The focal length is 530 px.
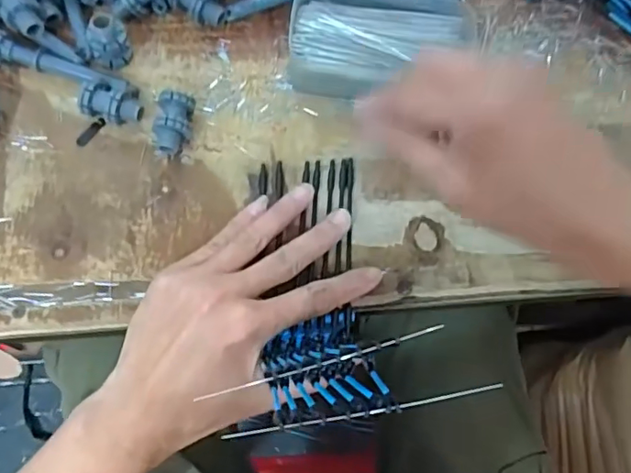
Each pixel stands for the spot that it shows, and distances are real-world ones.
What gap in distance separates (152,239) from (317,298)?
10.9 cm

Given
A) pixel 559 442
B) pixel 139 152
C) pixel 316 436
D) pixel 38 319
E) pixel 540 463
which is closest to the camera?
pixel 38 319

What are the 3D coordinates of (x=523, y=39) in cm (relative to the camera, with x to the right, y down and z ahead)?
(15.2, -14.4, 39.0)

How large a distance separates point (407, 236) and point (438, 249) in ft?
0.069

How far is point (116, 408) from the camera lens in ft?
0.909

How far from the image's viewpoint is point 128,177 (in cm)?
33.2

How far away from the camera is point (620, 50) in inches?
15.63

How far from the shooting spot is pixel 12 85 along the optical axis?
34.4 cm

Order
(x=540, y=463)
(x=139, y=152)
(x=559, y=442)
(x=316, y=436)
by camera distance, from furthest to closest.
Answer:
(x=316, y=436) > (x=559, y=442) > (x=540, y=463) > (x=139, y=152)

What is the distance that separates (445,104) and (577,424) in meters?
0.849

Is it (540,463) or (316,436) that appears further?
(316,436)

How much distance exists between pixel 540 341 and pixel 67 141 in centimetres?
95.1

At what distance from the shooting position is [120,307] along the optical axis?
31.2 cm

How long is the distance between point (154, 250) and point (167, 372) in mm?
80

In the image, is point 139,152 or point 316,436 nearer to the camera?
point 139,152

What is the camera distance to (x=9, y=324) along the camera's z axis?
0.305 metres

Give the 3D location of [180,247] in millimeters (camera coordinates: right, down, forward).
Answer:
(-83, 7, 324)

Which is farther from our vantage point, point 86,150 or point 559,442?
point 559,442

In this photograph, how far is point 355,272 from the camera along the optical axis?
1.043 ft

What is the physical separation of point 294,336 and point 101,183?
0.154 m

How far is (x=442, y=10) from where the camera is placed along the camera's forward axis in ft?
1.172

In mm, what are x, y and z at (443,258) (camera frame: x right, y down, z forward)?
(81, 14, 339)

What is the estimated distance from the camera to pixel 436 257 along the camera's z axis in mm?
338
